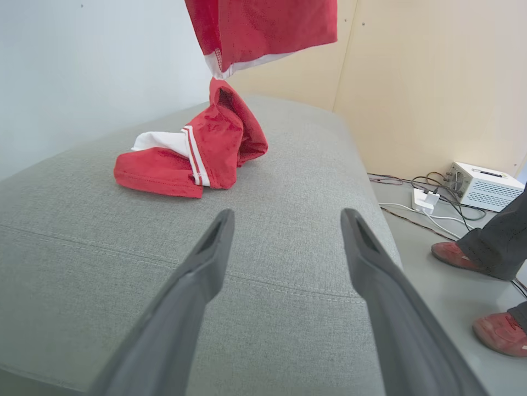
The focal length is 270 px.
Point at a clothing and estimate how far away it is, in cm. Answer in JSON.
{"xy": [180, 161], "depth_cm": 33.0}
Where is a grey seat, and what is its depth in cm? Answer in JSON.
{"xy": [73, 243], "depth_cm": 25.9}
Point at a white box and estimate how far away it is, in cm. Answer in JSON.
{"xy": [488, 188], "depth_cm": 128.7}
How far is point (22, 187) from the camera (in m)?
0.29
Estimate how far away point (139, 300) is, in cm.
25.5
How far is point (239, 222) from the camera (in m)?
0.30
